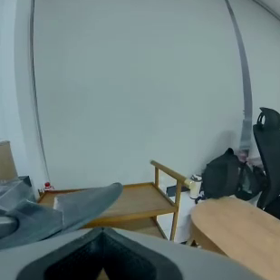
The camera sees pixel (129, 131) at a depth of 89.7 centimetres.
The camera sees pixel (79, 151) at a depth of 80.2 centimetres.
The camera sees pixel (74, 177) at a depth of 80.6 centimetres.
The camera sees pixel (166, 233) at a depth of 86.4 centimetres.
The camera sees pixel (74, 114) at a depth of 77.5 centimetres.
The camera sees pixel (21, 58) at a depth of 55.5 centimetres.
